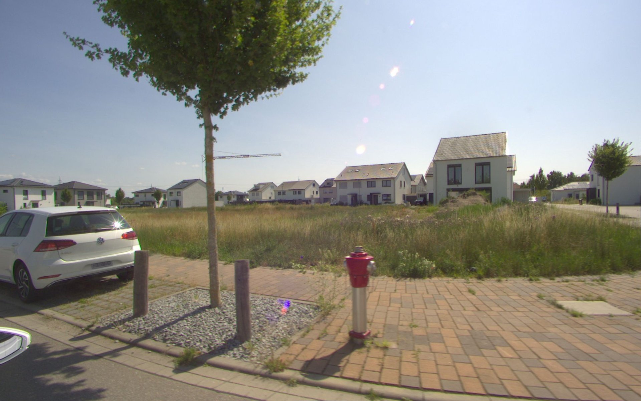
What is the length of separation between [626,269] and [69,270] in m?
9.83

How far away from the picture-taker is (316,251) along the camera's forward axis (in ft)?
25.8

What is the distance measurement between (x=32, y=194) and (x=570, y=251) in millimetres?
103406

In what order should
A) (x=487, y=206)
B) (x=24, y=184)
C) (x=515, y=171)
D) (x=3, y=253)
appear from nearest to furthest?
(x=3, y=253), (x=487, y=206), (x=515, y=171), (x=24, y=184)

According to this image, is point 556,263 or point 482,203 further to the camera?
point 482,203

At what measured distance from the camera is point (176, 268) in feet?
24.1

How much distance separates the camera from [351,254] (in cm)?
843

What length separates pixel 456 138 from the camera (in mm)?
44827

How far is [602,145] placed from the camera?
25399mm

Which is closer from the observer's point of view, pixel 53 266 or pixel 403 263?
pixel 53 266

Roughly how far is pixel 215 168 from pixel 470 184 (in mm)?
39554

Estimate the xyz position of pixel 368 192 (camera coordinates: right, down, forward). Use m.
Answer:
(10.26, -2.85, 71.57)

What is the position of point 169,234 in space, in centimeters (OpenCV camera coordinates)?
(-470, 82, 1018)

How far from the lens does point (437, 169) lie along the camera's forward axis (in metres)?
40.7

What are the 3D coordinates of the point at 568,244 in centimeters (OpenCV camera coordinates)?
(541, 79, 717)

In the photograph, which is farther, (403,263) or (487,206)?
(487,206)

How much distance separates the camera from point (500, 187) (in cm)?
3734

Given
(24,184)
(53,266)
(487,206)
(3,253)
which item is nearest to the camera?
(53,266)

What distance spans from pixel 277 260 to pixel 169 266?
2540 millimetres

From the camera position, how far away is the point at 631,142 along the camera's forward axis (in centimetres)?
2359

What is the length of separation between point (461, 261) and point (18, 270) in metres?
8.07

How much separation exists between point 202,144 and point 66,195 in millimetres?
94432

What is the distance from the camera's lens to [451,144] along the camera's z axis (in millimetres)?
43779
